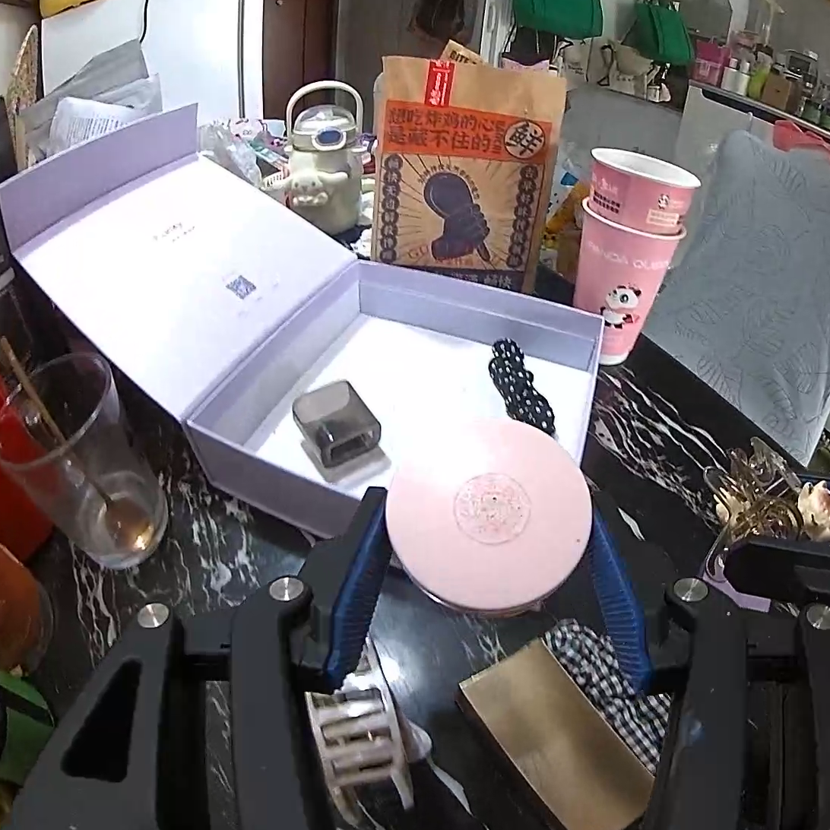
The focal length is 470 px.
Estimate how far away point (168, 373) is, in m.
0.240
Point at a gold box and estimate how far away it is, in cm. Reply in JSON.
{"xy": [554, 754], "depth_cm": 14.4}
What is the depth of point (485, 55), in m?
1.634
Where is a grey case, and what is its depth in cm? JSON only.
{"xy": [337, 423], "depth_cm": 27.7}
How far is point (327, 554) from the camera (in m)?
0.089
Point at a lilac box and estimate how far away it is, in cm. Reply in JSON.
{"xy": [273, 473], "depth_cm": 22.6}
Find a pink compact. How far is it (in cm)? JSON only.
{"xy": [487, 511], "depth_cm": 10.4}
